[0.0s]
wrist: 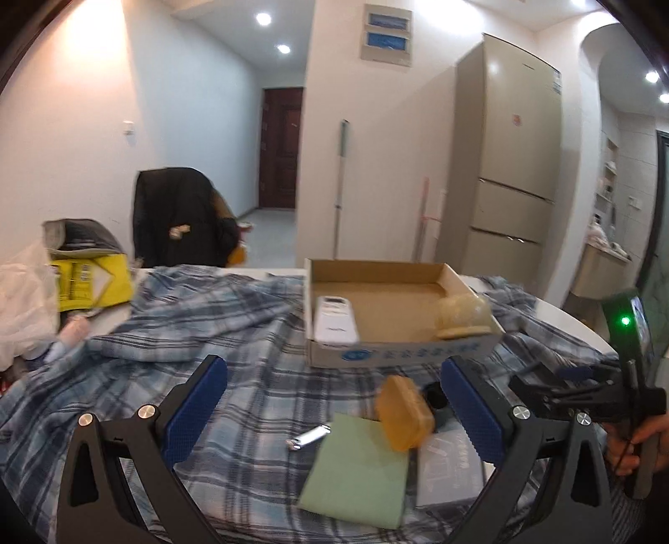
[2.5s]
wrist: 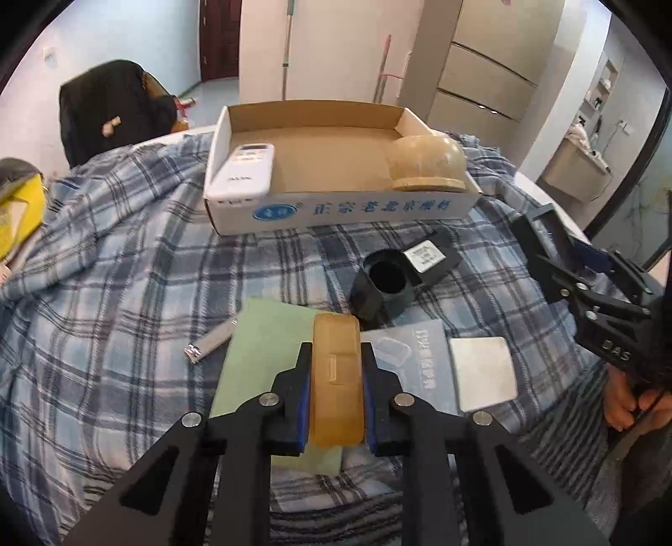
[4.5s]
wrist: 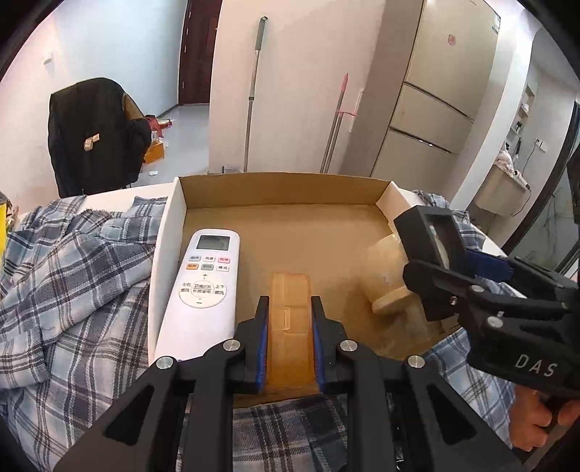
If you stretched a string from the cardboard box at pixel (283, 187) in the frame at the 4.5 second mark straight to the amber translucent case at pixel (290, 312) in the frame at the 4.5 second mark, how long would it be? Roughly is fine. Around 6 inches.
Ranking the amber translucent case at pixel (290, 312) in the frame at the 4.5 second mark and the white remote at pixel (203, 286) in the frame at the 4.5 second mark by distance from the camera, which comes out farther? The white remote is further.
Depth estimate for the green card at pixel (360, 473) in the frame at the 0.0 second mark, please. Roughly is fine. 6 inches or so.
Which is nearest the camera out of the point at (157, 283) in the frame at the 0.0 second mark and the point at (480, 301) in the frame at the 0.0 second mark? The point at (480, 301) in the frame at the 0.0 second mark is the nearer one.
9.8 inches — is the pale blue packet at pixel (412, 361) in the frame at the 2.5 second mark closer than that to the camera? Yes.
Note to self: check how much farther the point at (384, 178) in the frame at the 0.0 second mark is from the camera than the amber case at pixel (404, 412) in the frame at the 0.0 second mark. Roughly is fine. Estimated 51 inches.
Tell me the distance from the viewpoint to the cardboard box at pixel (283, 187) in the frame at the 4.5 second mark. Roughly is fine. 9 inches.
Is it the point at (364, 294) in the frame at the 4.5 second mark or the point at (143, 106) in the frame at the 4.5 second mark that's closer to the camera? The point at (364, 294) in the frame at the 4.5 second mark, by the look of it.
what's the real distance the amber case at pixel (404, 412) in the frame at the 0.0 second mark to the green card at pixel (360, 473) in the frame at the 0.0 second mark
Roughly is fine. It's about 2 inches.
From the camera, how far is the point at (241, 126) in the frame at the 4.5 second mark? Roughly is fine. Approximately 49 inches.
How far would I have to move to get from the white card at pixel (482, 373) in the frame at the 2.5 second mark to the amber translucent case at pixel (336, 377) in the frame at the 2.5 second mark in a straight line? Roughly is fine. Around 4 inches, point to point.
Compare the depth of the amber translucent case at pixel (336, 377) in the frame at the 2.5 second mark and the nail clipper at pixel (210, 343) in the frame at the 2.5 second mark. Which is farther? The nail clipper is farther.
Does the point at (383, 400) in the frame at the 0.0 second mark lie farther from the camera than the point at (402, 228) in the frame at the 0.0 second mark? No.
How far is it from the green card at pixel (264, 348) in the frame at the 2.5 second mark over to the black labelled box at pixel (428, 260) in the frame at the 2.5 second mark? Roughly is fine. Close to 5 inches.
